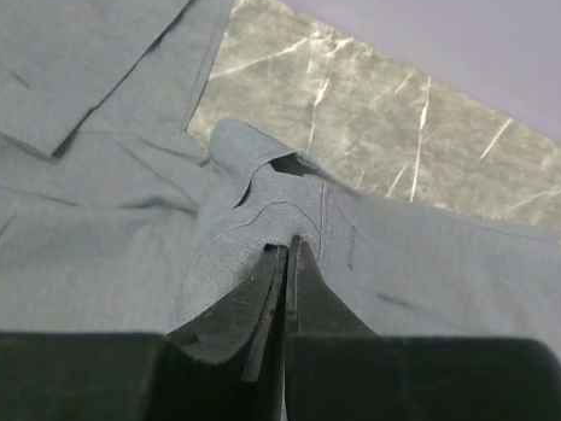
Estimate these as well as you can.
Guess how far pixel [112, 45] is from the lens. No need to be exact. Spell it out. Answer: Three hundred ninety-five millimetres
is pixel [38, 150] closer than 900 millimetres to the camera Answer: Yes
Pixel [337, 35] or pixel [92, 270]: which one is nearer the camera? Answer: Pixel [92, 270]
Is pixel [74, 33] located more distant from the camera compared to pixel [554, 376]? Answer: Yes
